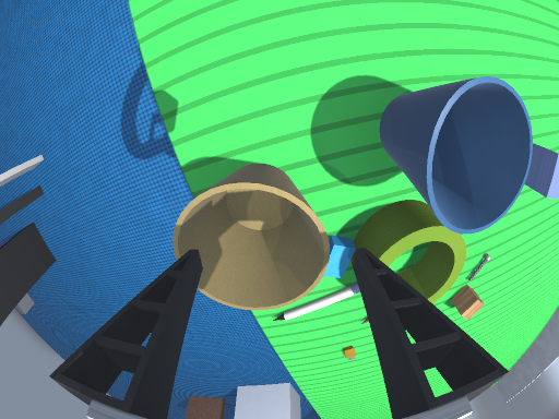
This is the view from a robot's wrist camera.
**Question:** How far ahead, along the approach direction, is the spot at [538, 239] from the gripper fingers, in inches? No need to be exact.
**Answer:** 3 in.

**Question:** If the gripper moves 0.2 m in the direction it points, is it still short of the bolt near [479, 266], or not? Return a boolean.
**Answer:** False

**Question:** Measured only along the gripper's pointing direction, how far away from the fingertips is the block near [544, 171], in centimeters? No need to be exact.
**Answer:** 6 cm.

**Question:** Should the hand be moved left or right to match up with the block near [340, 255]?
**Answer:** Right.

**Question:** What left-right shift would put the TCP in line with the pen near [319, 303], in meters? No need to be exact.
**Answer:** 0.04 m to the right.

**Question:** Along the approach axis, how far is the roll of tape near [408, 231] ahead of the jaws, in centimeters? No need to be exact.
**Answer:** 5 cm.

